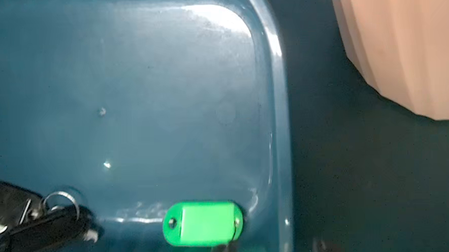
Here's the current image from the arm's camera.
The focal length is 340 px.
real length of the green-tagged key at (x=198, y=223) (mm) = 48
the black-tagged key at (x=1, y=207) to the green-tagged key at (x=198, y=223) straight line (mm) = 127
